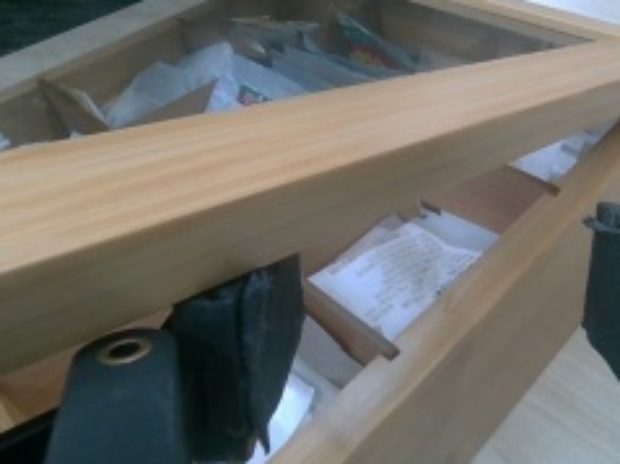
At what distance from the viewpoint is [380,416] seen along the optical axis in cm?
11.9

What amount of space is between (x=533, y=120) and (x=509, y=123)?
0.01 meters

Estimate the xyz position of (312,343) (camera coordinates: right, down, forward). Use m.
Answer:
(0.001, 0.029, 0.153)

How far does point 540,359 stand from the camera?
184 mm

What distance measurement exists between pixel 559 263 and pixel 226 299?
11.4cm

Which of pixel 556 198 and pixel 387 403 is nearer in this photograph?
pixel 387 403

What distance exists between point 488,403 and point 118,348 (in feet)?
0.42

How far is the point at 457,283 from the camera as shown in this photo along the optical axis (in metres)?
0.14

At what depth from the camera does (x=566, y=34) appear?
0.21 metres

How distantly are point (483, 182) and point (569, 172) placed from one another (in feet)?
0.09

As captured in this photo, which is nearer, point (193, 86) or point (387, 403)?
point (387, 403)

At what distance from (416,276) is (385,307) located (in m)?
0.02

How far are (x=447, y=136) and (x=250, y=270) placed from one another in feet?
0.12

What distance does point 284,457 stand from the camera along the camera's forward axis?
0.382 feet

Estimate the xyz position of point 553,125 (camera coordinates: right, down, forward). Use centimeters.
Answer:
(5.4, -2.4, 11.9)

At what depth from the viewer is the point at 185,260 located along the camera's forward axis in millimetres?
71

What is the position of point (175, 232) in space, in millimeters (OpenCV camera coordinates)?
(-15, 0, 68)

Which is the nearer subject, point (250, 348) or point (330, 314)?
point (250, 348)

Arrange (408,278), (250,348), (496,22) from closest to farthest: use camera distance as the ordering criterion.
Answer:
1. (250,348)
2. (408,278)
3. (496,22)

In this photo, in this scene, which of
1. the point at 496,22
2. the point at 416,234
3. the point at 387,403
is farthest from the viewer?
the point at 496,22

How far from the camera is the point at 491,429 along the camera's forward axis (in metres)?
0.18

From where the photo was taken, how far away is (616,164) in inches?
6.20

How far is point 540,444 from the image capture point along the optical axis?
0.18 m
